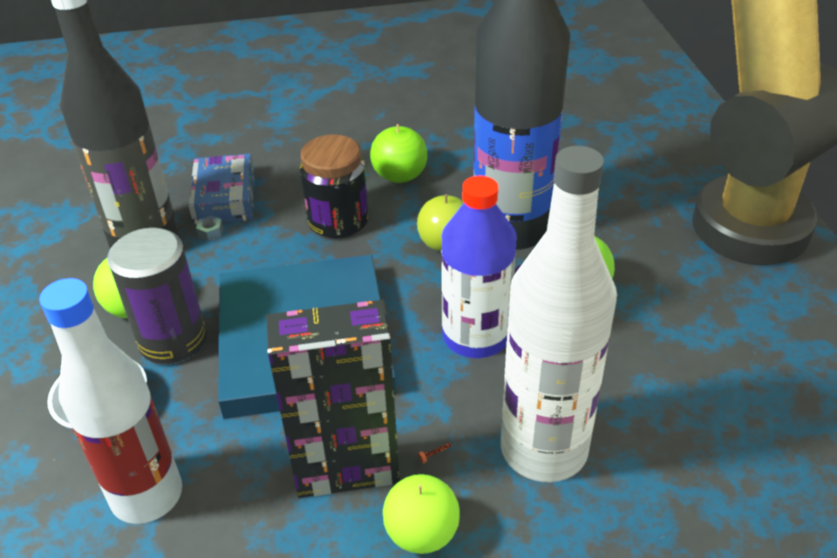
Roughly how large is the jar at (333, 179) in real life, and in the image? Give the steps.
Real size ≈ 11.0 cm
Edge pixels: (329, 135), (339, 237)
Apparent size = √((339 − 329)² + (237 − 135)²) = 102 px
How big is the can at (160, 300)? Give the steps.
Real size ≈ 13.2 cm
Edge pixels: (137, 230), (181, 361)
Apparent size = √((181 − 137)² + (361 − 230)²) = 138 px
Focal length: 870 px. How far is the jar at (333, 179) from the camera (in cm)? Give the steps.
Depth = focal length × real size / apparent size = 870 × 11.0 / 102 = 93.8 cm
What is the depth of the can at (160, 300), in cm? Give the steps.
Depth = focal length × real size / apparent size = 870 × 13.2 / 138 = 83.2 cm
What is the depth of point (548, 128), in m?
0.853
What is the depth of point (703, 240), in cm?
94.4
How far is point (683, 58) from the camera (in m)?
1.243
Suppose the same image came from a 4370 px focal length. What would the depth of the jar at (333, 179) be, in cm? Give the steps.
Depth = focal length × real size / apparent size = 4370 × 11.0 / 102 = 471.3 cm
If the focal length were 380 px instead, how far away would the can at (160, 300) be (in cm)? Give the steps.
Depth = focal length × real size / apparent size = 380 × 13.2 / 138 = 36.3 cm
